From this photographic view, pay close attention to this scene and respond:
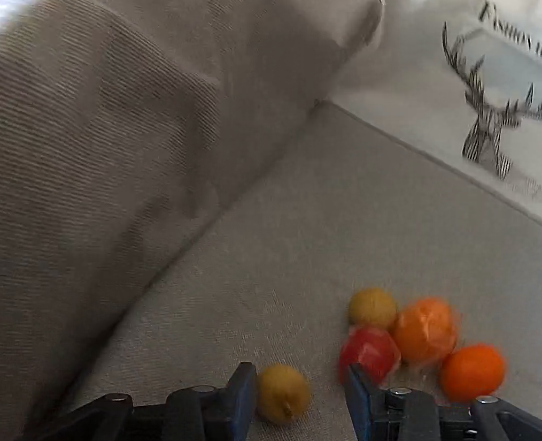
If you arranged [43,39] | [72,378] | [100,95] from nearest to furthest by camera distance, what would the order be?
[43,39] → [100,95] → [72,378]

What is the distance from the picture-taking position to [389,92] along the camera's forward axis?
0.442m

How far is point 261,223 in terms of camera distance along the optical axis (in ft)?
0.791

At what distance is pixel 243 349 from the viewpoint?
0.615 feet

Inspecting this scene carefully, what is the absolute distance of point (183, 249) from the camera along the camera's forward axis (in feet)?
0.644

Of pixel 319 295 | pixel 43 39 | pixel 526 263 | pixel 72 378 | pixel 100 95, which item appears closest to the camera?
pixel 43 39

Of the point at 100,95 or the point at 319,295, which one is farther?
the point at 319,295

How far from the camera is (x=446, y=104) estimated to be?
16.92 inches

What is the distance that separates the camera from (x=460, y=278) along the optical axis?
0.875 ft

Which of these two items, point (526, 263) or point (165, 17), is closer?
point (165, 17)

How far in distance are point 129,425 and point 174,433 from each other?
16mm

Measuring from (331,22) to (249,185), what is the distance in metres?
0.120

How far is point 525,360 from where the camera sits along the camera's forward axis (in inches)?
8.89

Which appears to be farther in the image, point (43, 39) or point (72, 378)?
point (72, 378)

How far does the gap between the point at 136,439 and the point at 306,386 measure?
0.101 meters

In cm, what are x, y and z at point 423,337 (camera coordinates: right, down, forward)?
(7.9, 6.0, 19.0)

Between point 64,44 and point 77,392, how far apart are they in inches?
4.82

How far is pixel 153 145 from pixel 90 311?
0.211 ft

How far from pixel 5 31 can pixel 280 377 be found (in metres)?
0.165

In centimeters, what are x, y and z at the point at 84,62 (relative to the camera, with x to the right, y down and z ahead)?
(-5.4, -4.7, 10.0)

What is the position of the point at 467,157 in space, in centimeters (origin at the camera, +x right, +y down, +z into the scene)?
(21.3, -7.5, 40.0)

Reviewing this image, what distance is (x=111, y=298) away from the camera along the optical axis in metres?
0.147

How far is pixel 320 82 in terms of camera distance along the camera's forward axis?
0.862 feet
